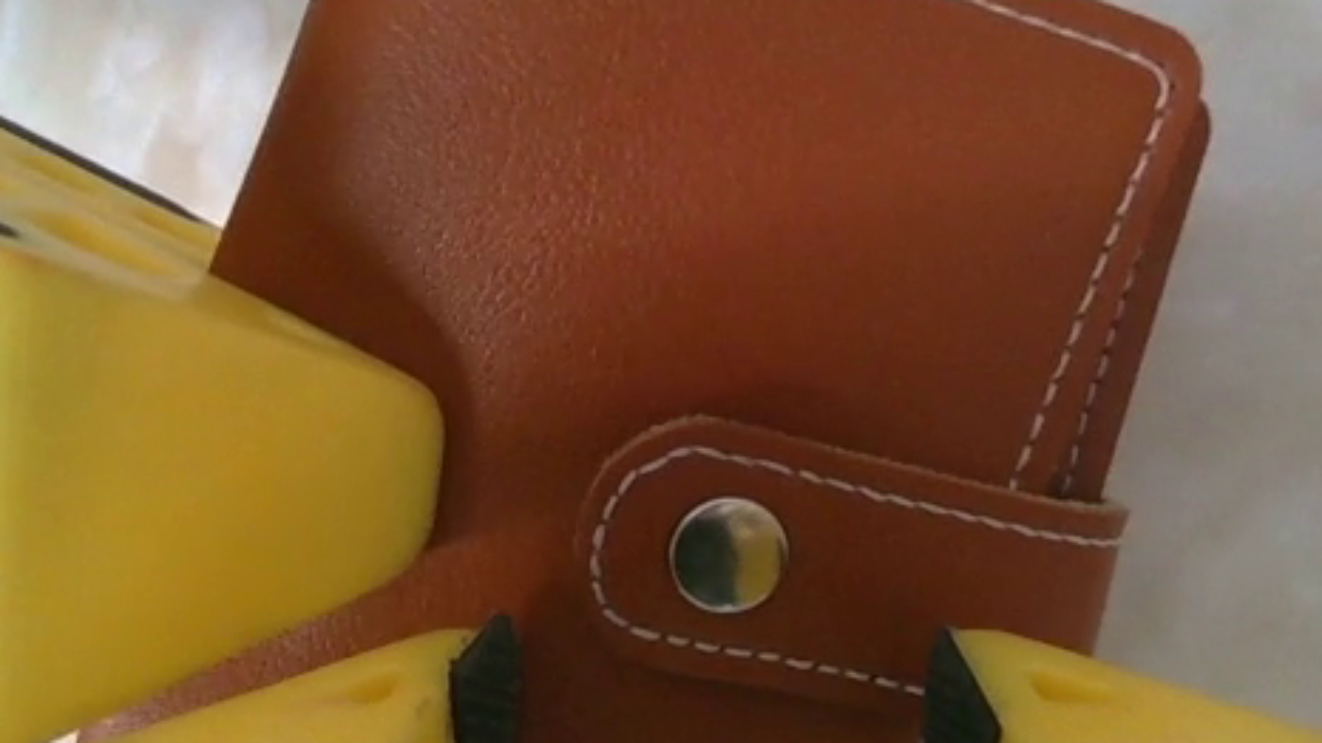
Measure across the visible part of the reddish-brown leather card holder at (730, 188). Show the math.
Real span: about 8.0 cm
Edge pixels: (215, 258), (1110, 571)
Apparent span = sqrt((1110 - 215)^2 + (571 - 258)^2) = 948 px
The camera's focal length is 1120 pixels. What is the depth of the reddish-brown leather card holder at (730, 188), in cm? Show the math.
Distance = focal length * real span / apparent span = 1120 * 8.0 / 948 = 9.5 cm
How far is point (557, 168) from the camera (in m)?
0.09
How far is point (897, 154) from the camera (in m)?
0.09
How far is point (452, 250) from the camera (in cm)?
9.3
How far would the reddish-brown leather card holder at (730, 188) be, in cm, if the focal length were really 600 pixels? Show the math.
Distance = focal length * real span / apparent span = 600 * 8.0 / 948 = 5.1 cm
